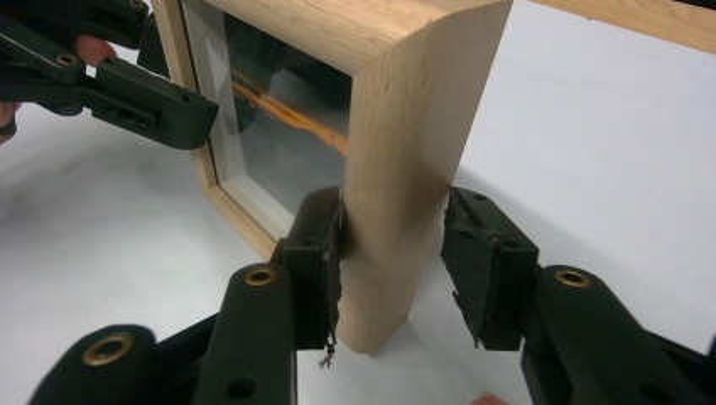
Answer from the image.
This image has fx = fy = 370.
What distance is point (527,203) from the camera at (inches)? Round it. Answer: 7
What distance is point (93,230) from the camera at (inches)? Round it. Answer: 8
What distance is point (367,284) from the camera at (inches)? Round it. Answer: 4
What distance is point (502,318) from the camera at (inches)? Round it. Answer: 3
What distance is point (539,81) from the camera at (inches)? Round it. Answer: 9
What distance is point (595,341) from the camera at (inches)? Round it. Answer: 2
